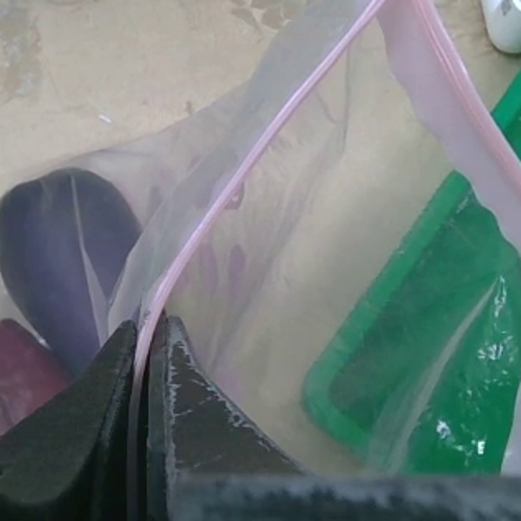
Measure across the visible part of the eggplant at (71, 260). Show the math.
True size ~ 7.5 cm
Edge pixels: (14, 304), (134, 214)
Size in pixels = sqrt((134 - 14)**2 + (304 - 214)**2) = 150 px
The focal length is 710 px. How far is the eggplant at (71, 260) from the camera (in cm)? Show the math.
Distance from the camera = focal length * true size / size in pixels = 710 * 7.5 / 150 = 35.5 cm
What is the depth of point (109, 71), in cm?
45.5
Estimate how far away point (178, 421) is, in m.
0.089
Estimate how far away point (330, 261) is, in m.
0.416
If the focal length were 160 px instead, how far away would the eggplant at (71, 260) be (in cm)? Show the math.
Distance from the camera = focal length * true size / size in pixels = 160 * 7.5 / 150 = 8.0 cm
